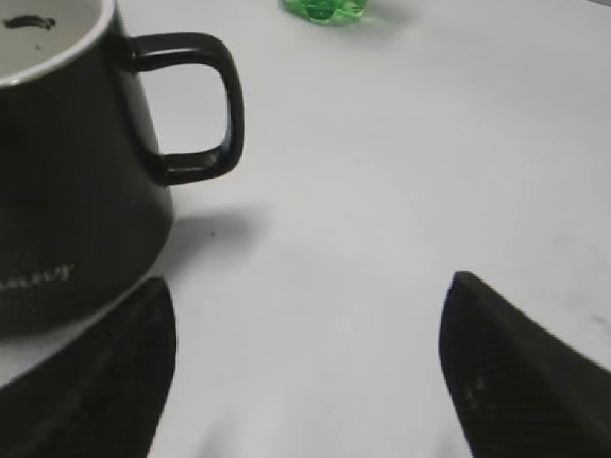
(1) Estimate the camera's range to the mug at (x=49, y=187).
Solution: 13.4 cm.
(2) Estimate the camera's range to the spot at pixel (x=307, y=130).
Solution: 25.5 cm.
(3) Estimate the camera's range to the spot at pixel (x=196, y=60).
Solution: 15.0 cm.
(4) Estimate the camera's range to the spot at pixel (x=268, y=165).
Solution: 23.6 cm.
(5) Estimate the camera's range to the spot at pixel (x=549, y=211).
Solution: 22.7 cm.
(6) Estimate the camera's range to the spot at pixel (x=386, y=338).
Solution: 18.2 cm.
